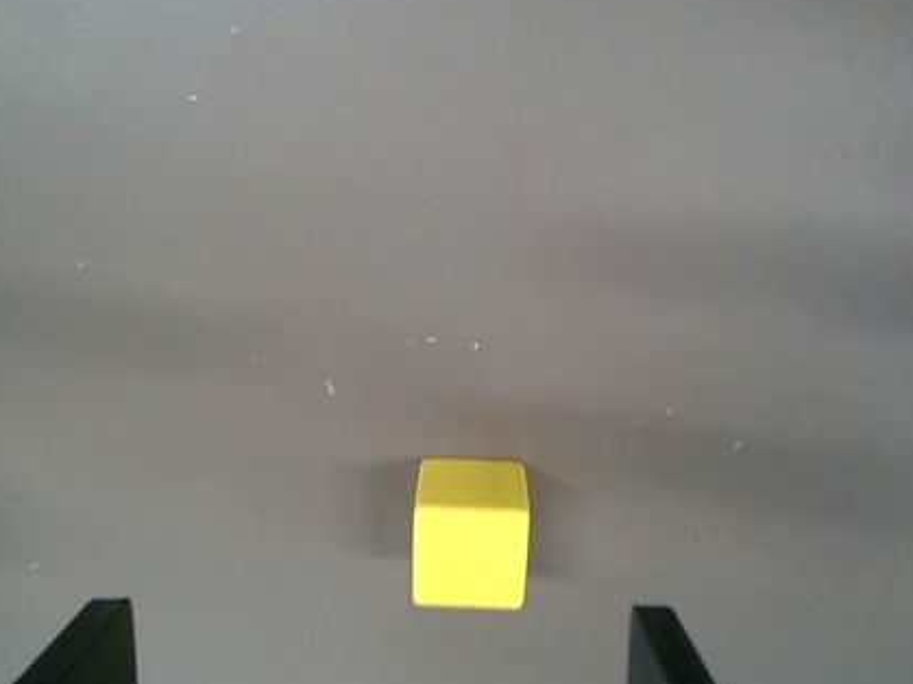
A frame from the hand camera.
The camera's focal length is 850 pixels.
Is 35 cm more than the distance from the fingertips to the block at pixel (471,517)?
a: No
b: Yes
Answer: b
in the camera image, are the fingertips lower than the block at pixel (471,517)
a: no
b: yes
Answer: b
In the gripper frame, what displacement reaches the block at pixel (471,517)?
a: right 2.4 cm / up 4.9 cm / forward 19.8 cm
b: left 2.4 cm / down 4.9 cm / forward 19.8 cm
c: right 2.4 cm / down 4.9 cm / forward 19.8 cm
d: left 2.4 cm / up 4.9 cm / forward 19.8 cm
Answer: c
